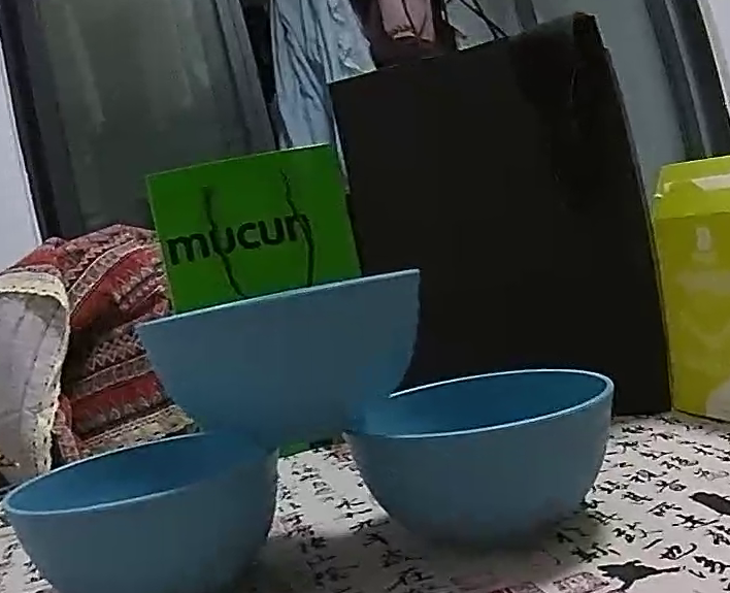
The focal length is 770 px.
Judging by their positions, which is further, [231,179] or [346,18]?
[346,18]

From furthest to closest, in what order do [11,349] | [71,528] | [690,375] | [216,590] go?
[11,349], [690,375], [216,590], [71,528]

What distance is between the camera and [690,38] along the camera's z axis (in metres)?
2.65

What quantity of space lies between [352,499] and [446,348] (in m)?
0.21

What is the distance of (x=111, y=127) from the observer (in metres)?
2.18

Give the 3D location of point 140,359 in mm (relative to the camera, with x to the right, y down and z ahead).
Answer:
(-365, 98, 1217)

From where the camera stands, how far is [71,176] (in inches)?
83.80

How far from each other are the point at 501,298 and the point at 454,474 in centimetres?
33.0

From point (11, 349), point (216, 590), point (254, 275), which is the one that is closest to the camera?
point (216, 590)

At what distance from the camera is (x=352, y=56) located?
2851 mm

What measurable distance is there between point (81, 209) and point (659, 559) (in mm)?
2076

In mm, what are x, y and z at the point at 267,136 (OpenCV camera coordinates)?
(-273, -481, 2248)

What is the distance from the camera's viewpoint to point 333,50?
9.304 feet

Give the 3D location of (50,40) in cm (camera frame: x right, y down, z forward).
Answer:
(-90.5, -82.8, 212.6)

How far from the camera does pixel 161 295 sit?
1259 mm

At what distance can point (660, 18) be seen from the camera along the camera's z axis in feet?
8.68

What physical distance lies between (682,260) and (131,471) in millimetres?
443

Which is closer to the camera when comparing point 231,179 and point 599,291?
point 599,291

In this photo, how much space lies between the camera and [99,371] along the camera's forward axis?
1.20 m

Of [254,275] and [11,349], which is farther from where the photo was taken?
[11,349]

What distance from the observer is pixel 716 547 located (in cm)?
33.7

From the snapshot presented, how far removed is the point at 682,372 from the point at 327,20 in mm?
2537

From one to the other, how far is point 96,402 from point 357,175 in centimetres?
71.1
